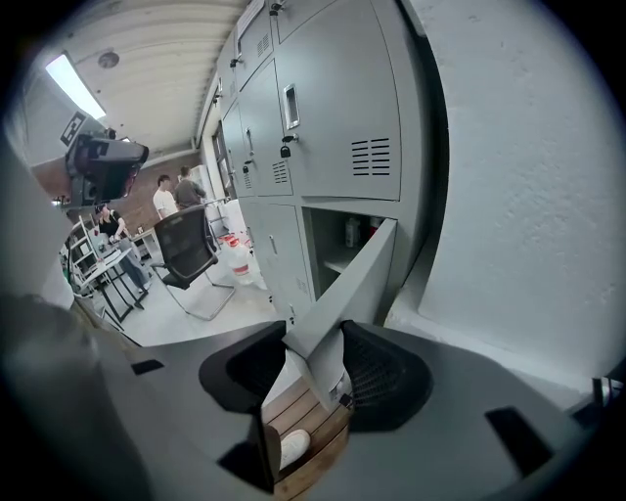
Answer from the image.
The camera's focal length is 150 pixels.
* **the surface at x=220, y=171 distance to camera:** 339.4 centimetres
* **the surface at x=202, y=135 z-depth:** 263.2 centimetres
* **deeper object, the surface at x=214, y=189 vs the surface at x=185, y=335:** the surface at x=214, y=189
* **distance from camera to the surface at x=310, y=151:** 29.8 centimetres
